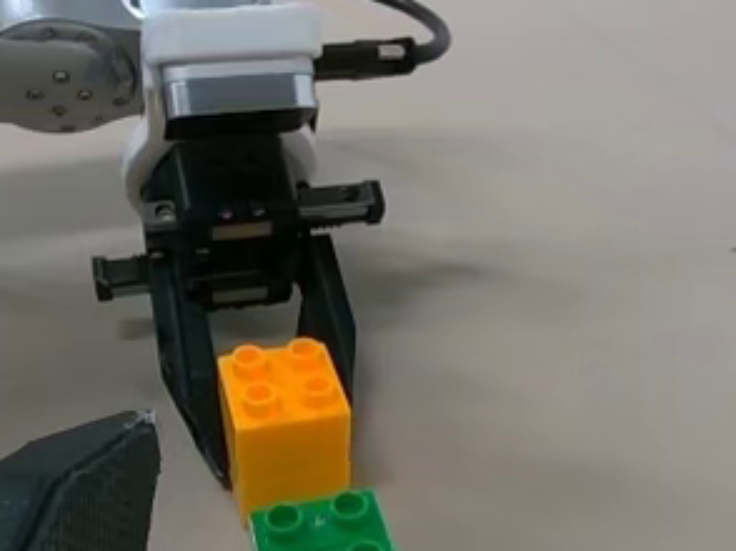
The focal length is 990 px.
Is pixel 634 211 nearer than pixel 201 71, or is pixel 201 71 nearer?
pixel 201 71

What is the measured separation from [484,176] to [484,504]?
190 millimetres

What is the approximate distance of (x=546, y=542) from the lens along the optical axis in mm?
257

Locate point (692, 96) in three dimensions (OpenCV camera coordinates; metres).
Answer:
(0.161, -0.089, 0.497)

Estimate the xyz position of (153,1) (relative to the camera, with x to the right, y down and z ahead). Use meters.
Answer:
(-0.068, -0.087, 0.323)

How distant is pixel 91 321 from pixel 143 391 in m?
0.045

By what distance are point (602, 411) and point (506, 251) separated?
93 mm

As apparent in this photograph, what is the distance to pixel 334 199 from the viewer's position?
31.4cm

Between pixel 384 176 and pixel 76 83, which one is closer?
pixel 76 83

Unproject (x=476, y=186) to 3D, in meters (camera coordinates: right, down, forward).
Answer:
(0.046, -0.037, 0.419)

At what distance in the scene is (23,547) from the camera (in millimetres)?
68

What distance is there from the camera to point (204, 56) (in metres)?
0.266

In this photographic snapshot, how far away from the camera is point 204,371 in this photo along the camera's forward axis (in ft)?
0.933

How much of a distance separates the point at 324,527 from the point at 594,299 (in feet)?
0.556

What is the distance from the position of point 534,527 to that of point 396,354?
8.3 cm

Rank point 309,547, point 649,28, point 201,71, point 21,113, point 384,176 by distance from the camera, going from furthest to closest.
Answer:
point 649,28, point 384,176, point 21,113, point 201,71, point 309,547

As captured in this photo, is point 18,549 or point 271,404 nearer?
point 18,549

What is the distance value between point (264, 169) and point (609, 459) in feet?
0.440

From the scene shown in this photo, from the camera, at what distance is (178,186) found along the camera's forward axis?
30.2 cm

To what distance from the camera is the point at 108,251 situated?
37.9 cm

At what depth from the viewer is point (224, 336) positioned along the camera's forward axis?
1.104ft

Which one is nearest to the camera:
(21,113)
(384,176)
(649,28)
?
(21,113)

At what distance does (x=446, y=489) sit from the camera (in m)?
0.274
